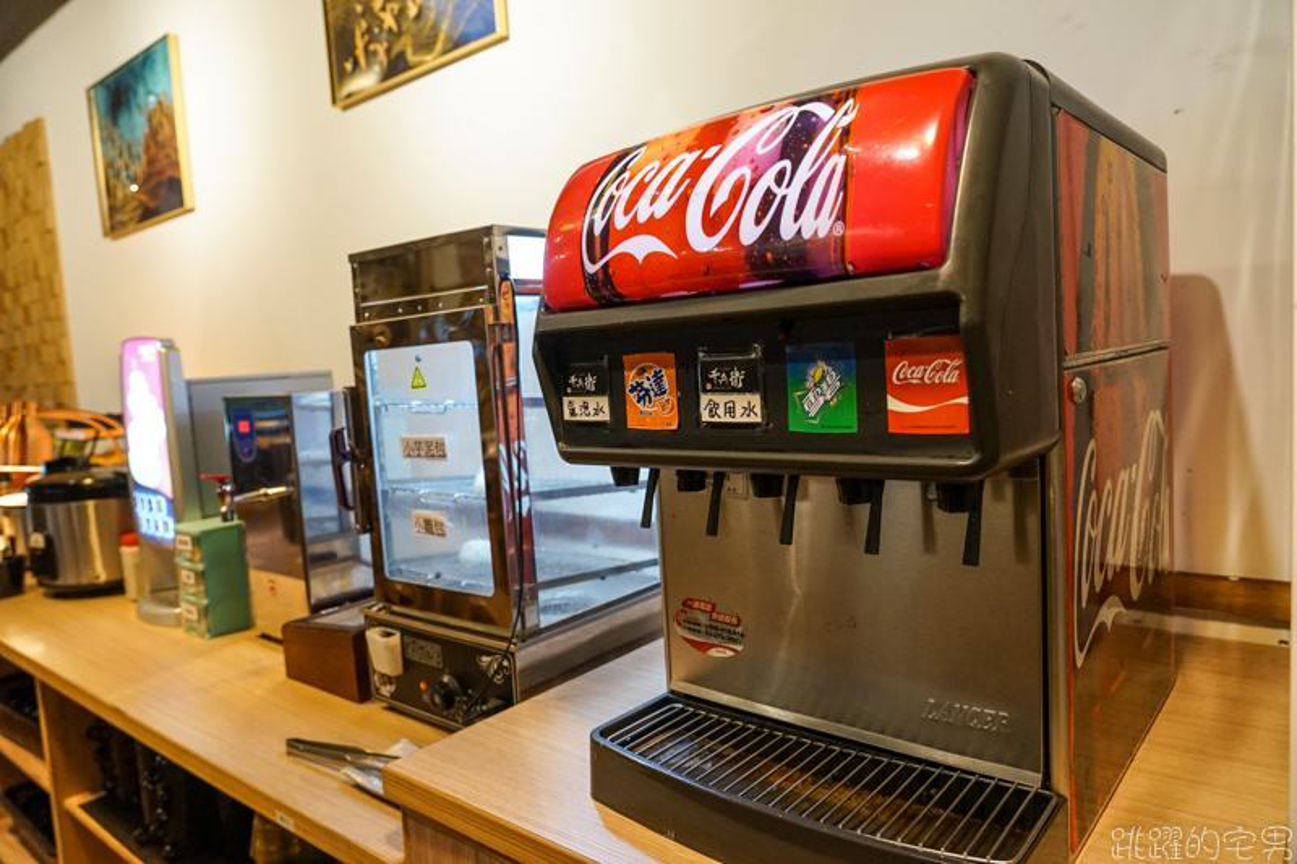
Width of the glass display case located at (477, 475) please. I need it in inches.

Around 15.8 in

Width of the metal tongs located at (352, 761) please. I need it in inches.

Around 1.7 in

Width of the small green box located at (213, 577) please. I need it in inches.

Around 5.0 in

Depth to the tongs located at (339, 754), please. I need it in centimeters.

Around 143.1 cm

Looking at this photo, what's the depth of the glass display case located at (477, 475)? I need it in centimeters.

Around 154.3 cm

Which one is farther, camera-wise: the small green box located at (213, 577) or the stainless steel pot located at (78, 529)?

The stainless steel pot

